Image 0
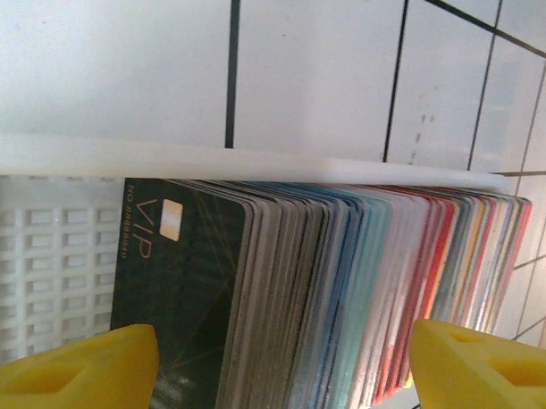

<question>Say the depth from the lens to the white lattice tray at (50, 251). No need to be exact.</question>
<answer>11 centimetres</answer>
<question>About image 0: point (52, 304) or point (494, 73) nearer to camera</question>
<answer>point (52, 304)</answer>
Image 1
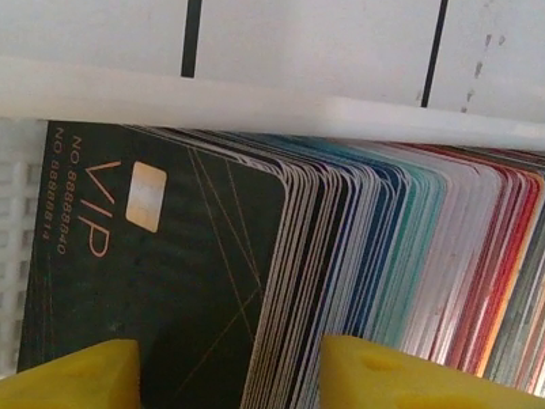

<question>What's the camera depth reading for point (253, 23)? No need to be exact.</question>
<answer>14 centimetres</answer>
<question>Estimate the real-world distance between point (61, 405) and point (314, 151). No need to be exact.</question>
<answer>6 centimetres</answer>
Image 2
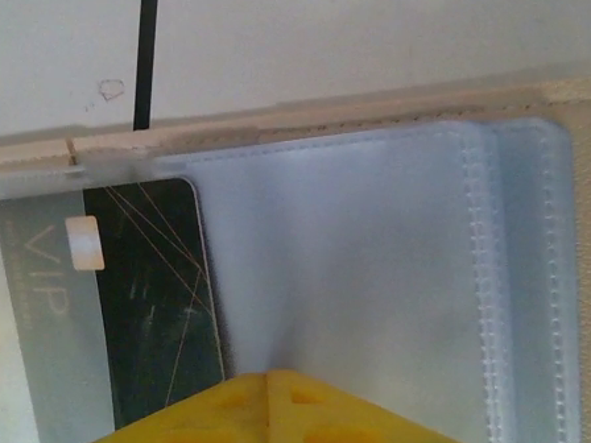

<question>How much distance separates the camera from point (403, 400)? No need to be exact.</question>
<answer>9 centimetres</answer>
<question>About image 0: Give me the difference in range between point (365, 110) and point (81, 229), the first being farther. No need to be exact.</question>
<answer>7 centimetres</answer>
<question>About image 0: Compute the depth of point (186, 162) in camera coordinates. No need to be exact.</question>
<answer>9 centimetres</answer>
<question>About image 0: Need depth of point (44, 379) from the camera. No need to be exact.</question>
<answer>7 centimetres</answer>
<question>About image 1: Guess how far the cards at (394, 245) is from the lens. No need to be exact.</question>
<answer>11 centimetres</answer>
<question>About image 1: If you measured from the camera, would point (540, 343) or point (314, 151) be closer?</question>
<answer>point (314, 151)</answer>
